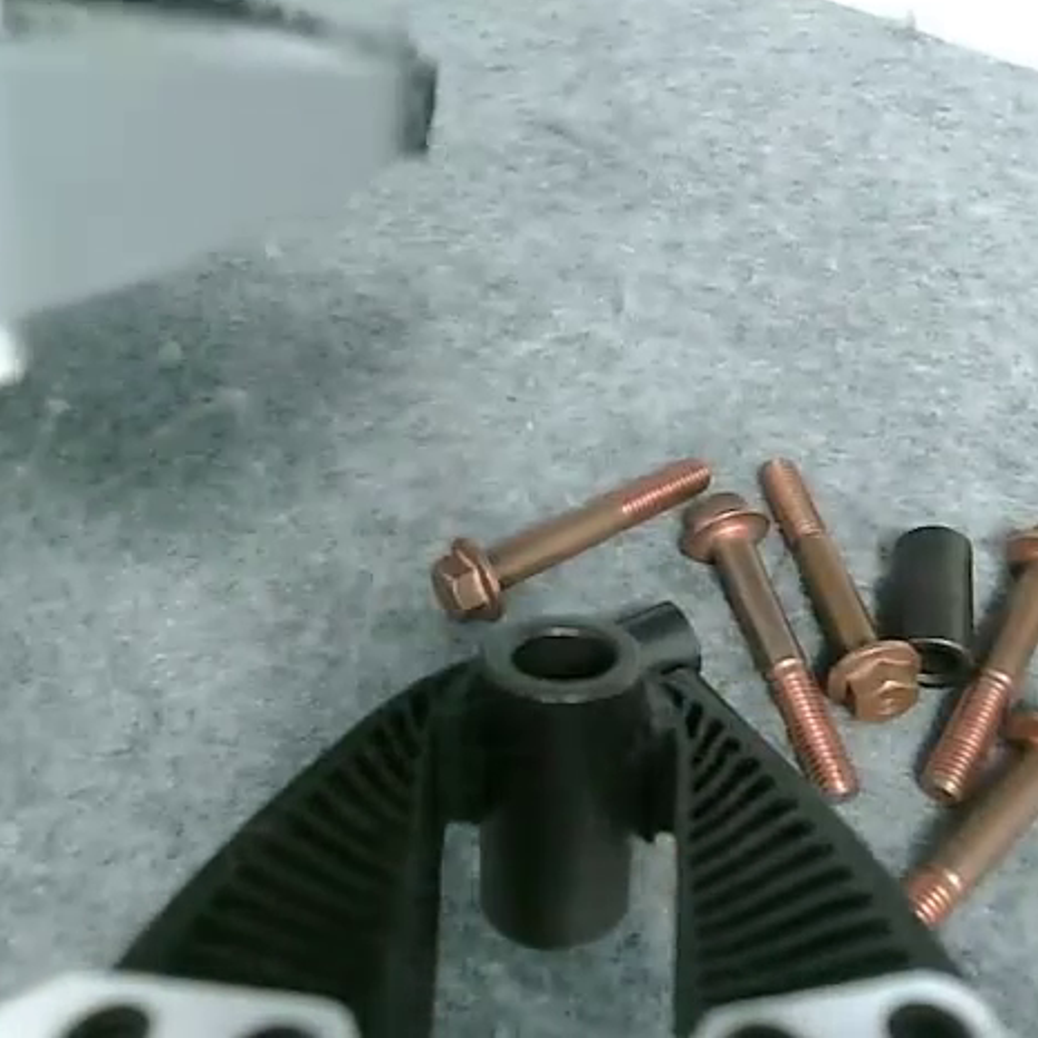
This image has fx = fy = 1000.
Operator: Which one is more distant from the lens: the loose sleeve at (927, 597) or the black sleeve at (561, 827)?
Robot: The loose sleeve.
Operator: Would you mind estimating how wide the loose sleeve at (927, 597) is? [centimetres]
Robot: Close to 2.2 centimetres.
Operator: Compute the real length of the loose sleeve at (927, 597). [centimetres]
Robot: About 3.6 centimetres.
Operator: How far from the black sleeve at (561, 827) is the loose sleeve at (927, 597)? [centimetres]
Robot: About 12.7 centimetres, straight-line.
